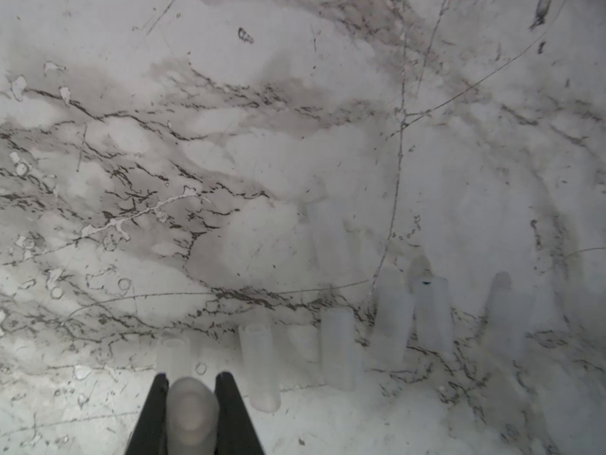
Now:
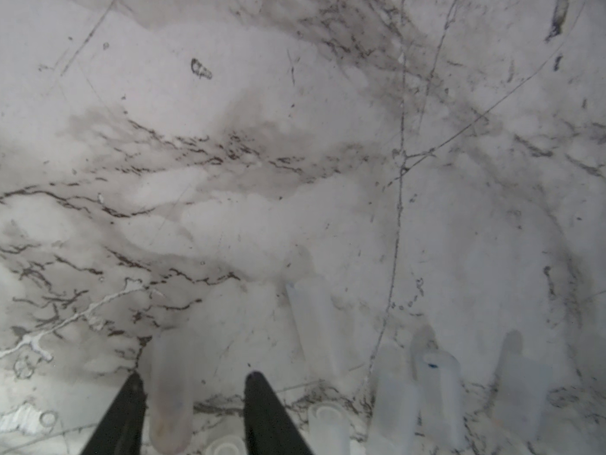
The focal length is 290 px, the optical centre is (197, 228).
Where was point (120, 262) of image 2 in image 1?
[180, 173]
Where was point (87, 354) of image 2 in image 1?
[154, 240]
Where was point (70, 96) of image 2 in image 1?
[152, 49]
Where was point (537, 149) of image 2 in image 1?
[523, 118]
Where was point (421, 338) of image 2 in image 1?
[418, 265]
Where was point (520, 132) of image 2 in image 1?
[507, 102]
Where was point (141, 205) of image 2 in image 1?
[198, 132]
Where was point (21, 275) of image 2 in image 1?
[112, 174]
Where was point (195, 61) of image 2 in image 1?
[241, 30]
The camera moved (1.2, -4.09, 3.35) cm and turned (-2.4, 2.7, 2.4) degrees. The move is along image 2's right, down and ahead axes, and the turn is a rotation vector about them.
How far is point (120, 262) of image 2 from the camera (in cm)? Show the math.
Match in image 1: (180, 173)
Lens distortion: small
Without the rotation = (180, 173) rotated by (2.4, -2.7, -2.4) degrees = (163, 161)
Disparity in y = 161 - 262 = -101 px
Pixels from centre = 161 - 228 = -67 px
Depth = (focal length × move down - pixels from centre × move ahead) / disparity = (290 × (-4.09) - (-67) × 3.35) / (-101) = (-1186.1 - (-224.45)) / (-101) = -961.65 / (-101) = 9.5 cm
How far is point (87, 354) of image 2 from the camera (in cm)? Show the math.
Match in image 1: (154, 240)
Lens distortion: small, but non-square pixels can throw off triangulation
Depth by eye ≈ 10.1 cm
